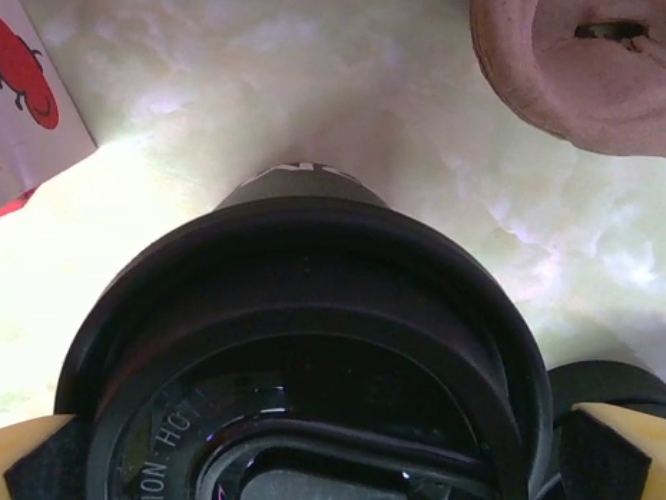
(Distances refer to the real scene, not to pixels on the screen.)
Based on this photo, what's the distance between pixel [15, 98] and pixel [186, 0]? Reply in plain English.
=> I'd say 6.2 cm.
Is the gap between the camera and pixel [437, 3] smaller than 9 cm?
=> no
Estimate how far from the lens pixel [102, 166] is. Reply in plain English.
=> Depth: 19.1 cm.
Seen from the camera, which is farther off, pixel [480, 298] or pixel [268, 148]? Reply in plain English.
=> That's pixel [268, 148].
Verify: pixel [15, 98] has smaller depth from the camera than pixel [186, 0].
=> yes
